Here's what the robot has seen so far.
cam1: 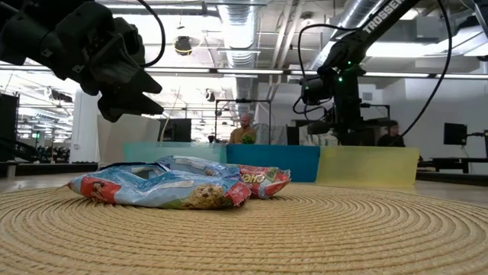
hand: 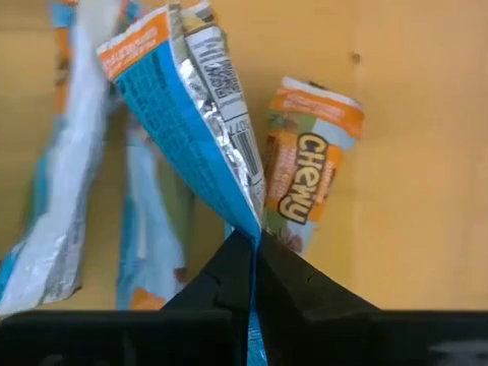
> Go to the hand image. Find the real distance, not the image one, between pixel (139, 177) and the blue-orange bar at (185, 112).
Roughly 3.7 centimetres
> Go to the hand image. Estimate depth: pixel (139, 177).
Roughly 11.3 centimetres
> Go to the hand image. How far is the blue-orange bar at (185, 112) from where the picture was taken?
Roughly 8.9 centimetres
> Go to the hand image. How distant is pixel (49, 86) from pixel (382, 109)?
Roughly 14.0 centimetres
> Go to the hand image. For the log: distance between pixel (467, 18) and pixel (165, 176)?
Roughly 14.5 centimetres
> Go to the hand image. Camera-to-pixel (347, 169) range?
Roughly 15.2 centimetres
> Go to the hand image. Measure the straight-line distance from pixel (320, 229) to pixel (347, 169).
Roughly 3.0 centimetres
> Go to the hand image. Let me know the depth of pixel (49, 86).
Roughly 12.4 centimetres
